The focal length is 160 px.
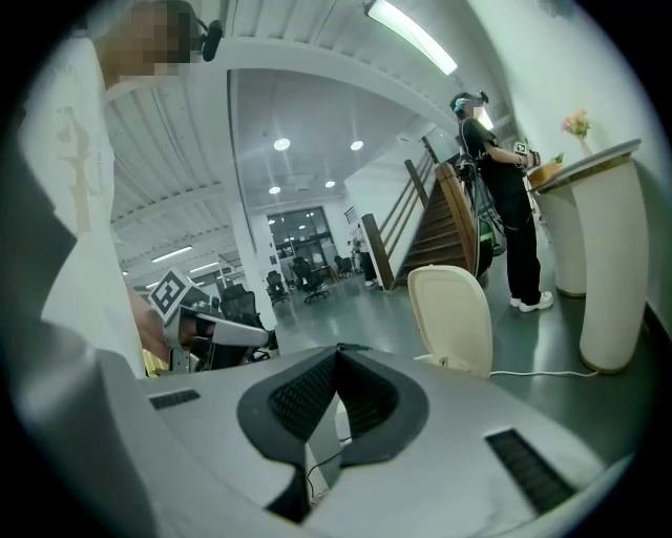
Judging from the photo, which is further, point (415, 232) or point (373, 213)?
point (415, 232)

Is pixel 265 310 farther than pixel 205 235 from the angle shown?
No

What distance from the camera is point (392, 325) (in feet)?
4.586

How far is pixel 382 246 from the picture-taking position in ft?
8.228

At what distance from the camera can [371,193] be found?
275.5 centimetres

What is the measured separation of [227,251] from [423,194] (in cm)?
459.7

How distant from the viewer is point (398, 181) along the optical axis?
3.204 m

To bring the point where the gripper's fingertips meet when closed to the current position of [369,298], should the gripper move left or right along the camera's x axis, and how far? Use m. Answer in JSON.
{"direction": "right", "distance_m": 0.542}

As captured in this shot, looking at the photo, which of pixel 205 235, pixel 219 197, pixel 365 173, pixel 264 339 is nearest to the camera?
pixel 264 339

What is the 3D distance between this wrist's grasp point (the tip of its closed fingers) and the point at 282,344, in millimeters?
1972

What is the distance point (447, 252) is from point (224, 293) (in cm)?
319.8

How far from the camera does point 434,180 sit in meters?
3.862

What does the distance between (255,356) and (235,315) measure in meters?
0.610

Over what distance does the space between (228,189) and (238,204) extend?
40.5 cm

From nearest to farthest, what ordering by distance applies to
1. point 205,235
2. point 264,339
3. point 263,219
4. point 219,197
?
point 264,339, point 219,197, point 205,235, point 263,219

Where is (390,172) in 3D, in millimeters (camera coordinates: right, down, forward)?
(1211, -2084, 3141)

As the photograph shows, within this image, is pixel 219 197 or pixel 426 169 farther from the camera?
pixel 426 169

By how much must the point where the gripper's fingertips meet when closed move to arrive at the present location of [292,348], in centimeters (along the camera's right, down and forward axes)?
(-46.6, 84.4, 147.1)

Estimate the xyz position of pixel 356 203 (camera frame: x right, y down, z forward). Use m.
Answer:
(0.349, -1.066, 2.572)

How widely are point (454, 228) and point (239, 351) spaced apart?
296.2cm

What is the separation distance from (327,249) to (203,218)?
3.497 metres

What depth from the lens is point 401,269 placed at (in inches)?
103.91

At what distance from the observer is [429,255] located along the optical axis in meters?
2.310

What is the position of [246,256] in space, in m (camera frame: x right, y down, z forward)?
(-1.560, -0.158, 2.535)

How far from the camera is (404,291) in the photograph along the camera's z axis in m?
2.191

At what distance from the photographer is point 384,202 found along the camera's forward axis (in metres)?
2.859

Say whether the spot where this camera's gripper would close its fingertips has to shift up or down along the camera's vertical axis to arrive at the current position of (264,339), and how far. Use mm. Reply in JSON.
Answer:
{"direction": "down", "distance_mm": 44}
